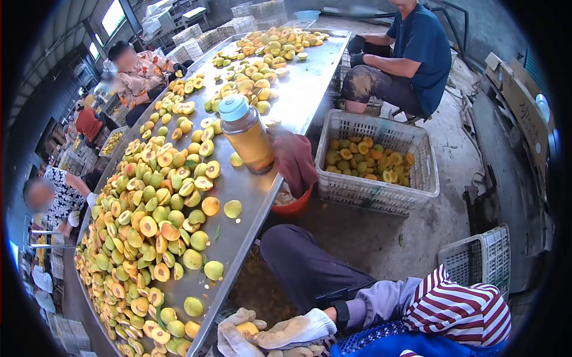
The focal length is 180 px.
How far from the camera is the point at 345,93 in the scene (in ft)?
2.294

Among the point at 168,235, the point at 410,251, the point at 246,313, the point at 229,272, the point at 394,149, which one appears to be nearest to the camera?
the point at 246,313

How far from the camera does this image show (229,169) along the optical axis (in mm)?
582

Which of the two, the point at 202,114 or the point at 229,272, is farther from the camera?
the point at 202,114

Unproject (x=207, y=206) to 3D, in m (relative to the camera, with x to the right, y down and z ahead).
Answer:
(-0.221, 0.087, 0.506)

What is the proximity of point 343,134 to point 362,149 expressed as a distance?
14.5cm

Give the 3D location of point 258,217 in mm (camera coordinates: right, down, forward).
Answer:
(-56, 99, 436)

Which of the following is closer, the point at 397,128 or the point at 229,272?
the point at 229,272

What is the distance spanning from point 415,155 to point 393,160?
17.0cm

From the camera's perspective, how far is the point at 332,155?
86.2cm

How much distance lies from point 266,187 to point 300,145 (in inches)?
6.21

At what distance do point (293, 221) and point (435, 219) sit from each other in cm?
78.4

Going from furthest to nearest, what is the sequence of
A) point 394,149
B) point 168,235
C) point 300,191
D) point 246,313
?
point 394,149 > point 300,191 > point 168,235 > point 246,313

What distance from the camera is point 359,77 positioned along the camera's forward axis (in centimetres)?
60.9

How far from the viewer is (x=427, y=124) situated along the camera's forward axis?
1.022 m

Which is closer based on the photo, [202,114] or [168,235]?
[168,235]

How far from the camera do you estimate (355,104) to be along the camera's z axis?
0.719 m

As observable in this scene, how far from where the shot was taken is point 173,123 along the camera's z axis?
2.723ft

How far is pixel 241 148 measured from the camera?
444 millimetres

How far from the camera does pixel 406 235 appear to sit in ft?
2.347

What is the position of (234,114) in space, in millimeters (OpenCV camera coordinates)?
(-98, -130, 356)

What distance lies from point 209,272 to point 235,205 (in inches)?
8.00

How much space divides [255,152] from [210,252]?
1.019 feet
